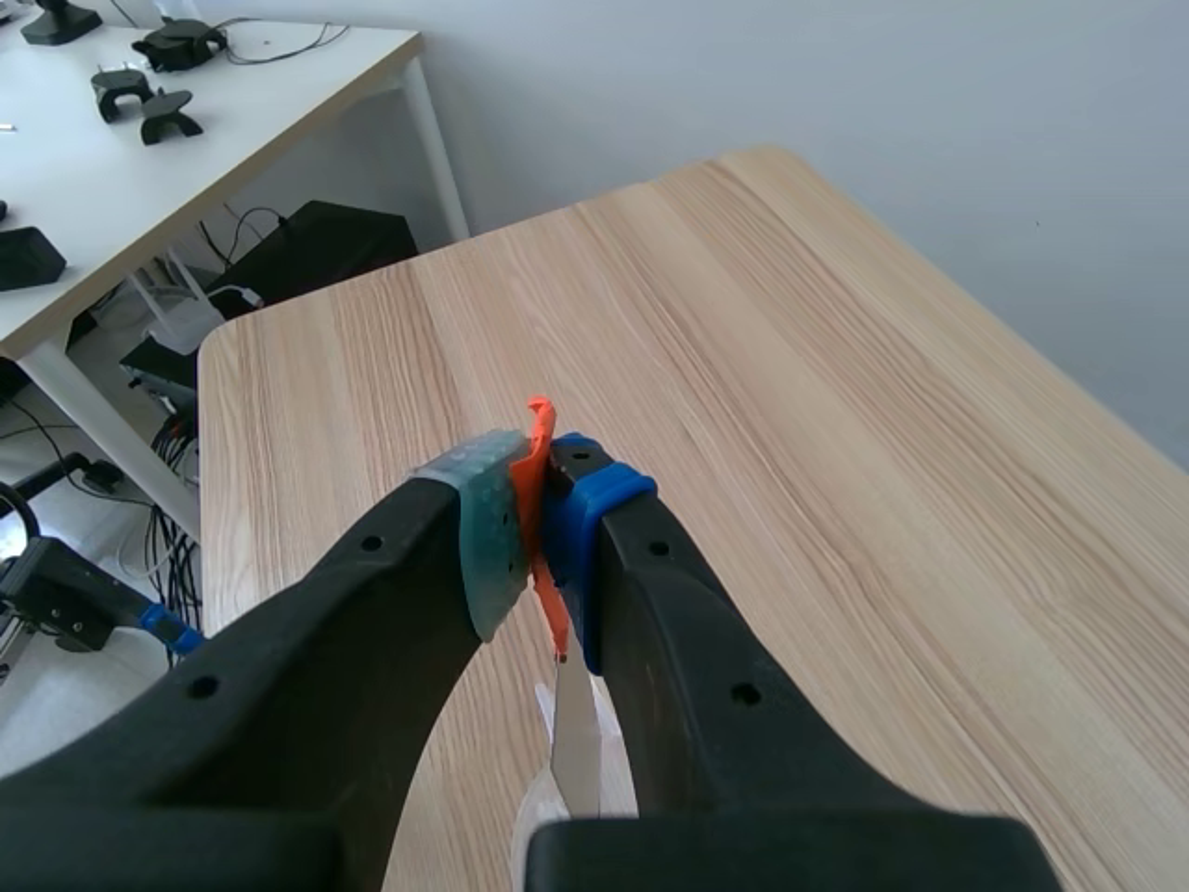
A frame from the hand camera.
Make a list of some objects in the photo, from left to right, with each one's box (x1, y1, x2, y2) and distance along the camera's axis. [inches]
1. white desk: [0, 22, 468, 541], 33.2 in
2. black plastic part: [0, 227, 65, 292], 28.6 in
3. black plastic part: [91, 69, 154, 123], 38.5 in
4. black plastic part: [132, 19, 229, 72], 40.9 in
5. black plastic part: [141, 91, 203, 145], 36.1 in

